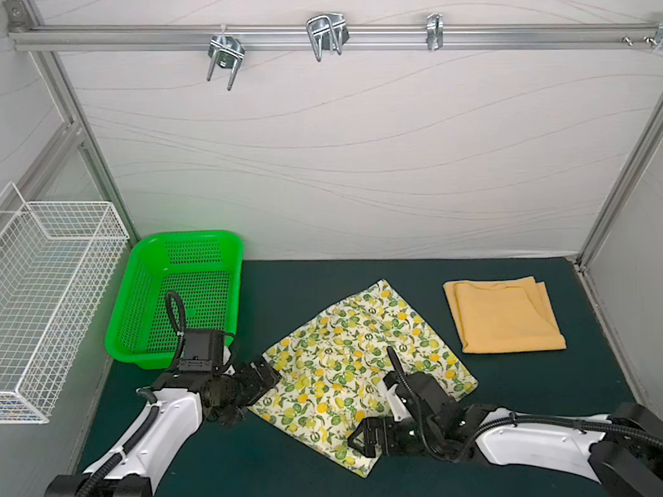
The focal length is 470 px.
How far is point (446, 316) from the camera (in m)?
1.130
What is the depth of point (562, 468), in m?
0.550
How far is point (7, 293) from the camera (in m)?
0.734
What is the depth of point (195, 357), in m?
0.703
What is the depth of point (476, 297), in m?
1.148
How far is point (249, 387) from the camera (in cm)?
79.7
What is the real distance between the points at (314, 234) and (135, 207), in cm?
44.0
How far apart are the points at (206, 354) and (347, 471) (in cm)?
36.5
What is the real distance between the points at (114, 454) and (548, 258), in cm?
113.4
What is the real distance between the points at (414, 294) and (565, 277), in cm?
41.8
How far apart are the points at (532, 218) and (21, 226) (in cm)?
109.3
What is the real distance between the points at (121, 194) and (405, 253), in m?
0.717
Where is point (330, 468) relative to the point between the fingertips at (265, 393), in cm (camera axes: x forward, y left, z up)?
-0.7, -12.5, -14.1
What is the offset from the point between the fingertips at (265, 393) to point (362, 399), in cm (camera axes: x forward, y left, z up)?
6.3, -19.0, -2.4
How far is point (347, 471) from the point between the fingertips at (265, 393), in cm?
21.4
